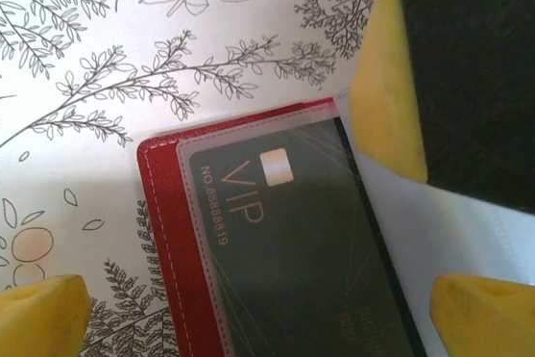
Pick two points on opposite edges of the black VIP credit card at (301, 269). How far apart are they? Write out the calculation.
Physical size ~ 5.5 cm
Opposite edges: (220, 296), (383, 244)
Size in pixels = sqrt((383 - 220)**2 + (296 - 244)**2) = 171 px
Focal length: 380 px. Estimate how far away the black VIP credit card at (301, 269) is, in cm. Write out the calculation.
Distance from the camera = focal length * physical size / size in pixels = 380 * 5.5 / 171 = 12.2 cm
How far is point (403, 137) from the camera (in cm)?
6.1
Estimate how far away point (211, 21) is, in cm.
14.3
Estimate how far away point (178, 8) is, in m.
0.144
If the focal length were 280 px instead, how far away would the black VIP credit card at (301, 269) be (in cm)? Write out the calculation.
Distance from the camera = focal length * physical size / size in pixels = 280 * 5.5 / 171 = 9.0 cm
